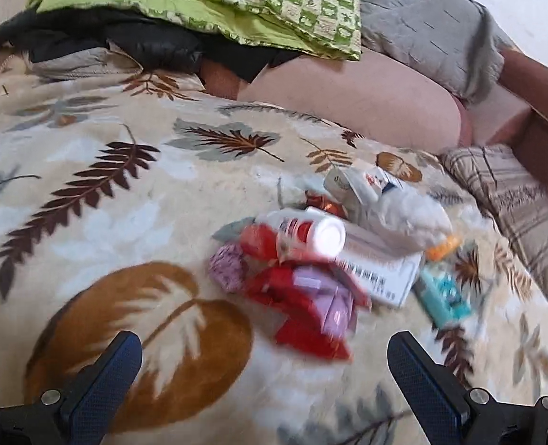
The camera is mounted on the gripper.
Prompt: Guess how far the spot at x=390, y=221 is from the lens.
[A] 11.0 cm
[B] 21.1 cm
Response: B

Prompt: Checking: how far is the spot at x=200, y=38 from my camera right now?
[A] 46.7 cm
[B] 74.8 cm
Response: A

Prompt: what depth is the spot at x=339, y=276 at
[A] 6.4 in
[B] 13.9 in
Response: A

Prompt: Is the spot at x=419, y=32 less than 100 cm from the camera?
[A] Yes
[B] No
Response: A

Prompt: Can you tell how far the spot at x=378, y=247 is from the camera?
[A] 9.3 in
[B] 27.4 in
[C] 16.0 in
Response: A

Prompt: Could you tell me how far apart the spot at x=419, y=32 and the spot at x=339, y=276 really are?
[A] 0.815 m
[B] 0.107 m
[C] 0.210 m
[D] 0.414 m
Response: A

